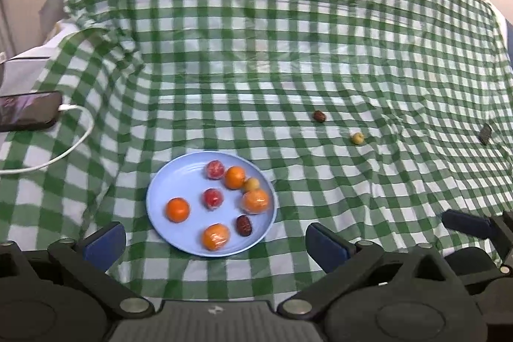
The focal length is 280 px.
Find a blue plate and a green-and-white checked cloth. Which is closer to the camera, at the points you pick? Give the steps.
Blue plate: pixel (183, 178), depth ≈ 47.2 cm
Green-and-white checked cloth: pixel (222, 28), depth ≈ 65.7 cm
Compare the depths: 47.2 < 65.7
Answer: blue plate
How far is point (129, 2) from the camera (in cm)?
58.4
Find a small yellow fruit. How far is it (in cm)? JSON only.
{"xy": [251, 183], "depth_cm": 45.1}
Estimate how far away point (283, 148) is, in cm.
55.1
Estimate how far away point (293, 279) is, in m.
0.356
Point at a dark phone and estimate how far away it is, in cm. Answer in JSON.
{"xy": [34, 111], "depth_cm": 32.5}
